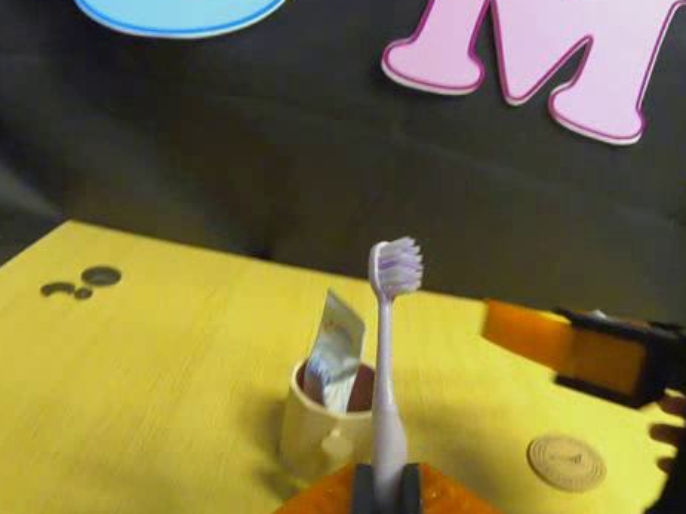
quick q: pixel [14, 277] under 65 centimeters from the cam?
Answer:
Yes
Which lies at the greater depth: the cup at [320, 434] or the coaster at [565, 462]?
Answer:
The coaster
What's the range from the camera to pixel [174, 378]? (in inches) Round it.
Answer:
16 inches
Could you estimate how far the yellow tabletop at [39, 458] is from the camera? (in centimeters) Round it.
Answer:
27 centimeters
